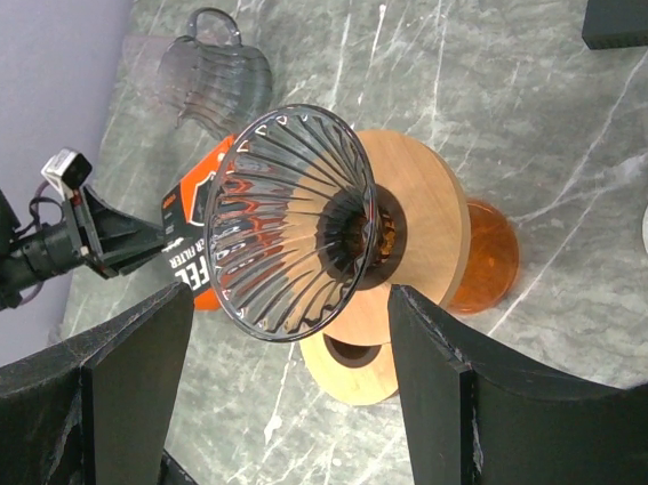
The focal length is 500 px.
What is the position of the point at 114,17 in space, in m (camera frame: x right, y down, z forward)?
(-0.336, -0.362, 0.774)

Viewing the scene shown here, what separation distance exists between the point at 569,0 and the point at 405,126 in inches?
5.88

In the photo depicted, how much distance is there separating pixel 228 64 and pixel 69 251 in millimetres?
267

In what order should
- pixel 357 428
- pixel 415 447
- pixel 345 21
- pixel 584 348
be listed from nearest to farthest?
pixel 415 447
pixel 584 348
pixel 357 428
pixel 345 21

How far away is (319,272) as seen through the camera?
0.888ft

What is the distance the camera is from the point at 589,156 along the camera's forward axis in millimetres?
337

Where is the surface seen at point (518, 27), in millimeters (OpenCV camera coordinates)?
(146, -162, 373)

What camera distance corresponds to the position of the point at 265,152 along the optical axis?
0.253 meters

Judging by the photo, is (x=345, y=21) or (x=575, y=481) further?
(x=345, y=21)

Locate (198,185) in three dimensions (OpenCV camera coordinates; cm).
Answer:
(-13.3, -6.0, 51.8)

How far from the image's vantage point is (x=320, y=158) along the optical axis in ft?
0.812

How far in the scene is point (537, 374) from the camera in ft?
0.260

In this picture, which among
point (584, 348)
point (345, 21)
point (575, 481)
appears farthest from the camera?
point (345, 21)

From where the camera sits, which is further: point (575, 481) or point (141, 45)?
point (141, 45)

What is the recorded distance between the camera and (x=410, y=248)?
0.258 metres

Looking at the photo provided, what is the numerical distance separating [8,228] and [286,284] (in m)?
0.416

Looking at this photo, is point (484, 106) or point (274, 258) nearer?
point (274, 258)

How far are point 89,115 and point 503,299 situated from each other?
2.323 ft

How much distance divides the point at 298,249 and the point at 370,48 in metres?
0.269

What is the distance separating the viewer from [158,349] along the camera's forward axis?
0.380ft

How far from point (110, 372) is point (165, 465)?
1.961ft

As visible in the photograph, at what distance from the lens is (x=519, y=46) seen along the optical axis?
1.221ft

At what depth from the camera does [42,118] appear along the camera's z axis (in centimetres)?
73.9
